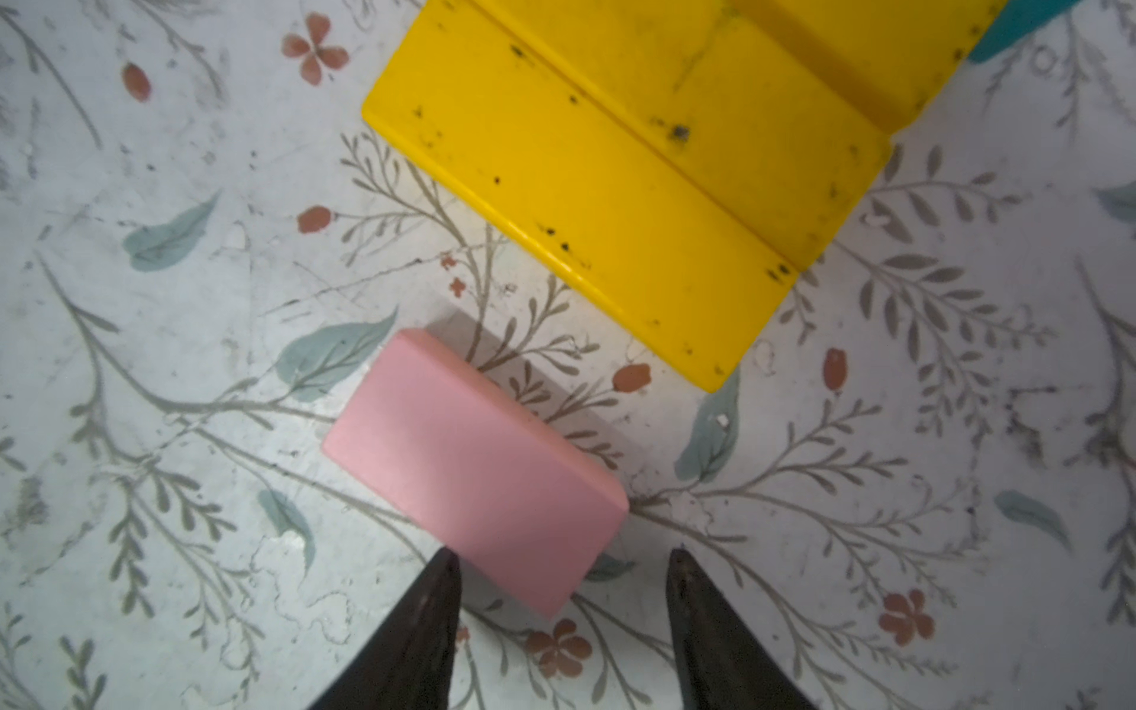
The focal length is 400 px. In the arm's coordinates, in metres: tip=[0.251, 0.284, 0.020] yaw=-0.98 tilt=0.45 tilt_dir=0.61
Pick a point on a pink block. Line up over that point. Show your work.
Pink block: at (515, 499)
Spot straight below the gripper: (565, 577)
Gap right in the image: about -0.010 m
Gap up in the image: about 0.022 m
Image right, in the arm's axes = (cos(yaw), sin(yaw)) = (cos(-0.98), sin(-0.98)) = (0.557, -0.830)
Image up, in the arm's axes = (-sin(yaw), cos(yaw)) = (0.830, 0.557)
Move = gap right * image right + gap up * image up = -0.010 * (0.557, -0.830) + 0.022 * (0.830, 0.557) = (0.013, 0.021) m
Goal = tip + move = (0.251, 0.284) + (0.013, 0.021) = (0.264, 0.305) m
Distance to move = sqrt(0.013^2 + 0.021^2) = 0.025 m
Lined up to begin with (within 0.02 m)? 0.025 >= 0.02, so no
